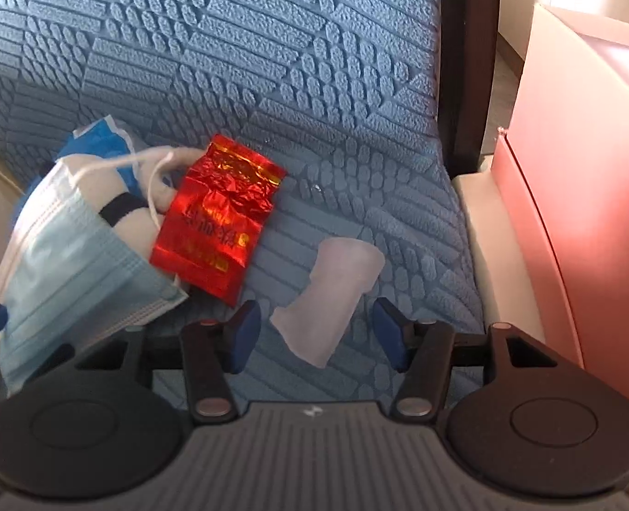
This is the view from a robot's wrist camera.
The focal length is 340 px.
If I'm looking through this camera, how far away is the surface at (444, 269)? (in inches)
About 6.8 in.

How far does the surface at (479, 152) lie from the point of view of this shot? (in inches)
About 8.1 in.

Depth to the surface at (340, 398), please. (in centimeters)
About 15.3 cm.

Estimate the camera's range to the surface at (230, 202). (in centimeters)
About 18.8 cm.

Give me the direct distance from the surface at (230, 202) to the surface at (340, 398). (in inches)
About 4.7 in.

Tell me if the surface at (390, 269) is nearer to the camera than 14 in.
Yep.

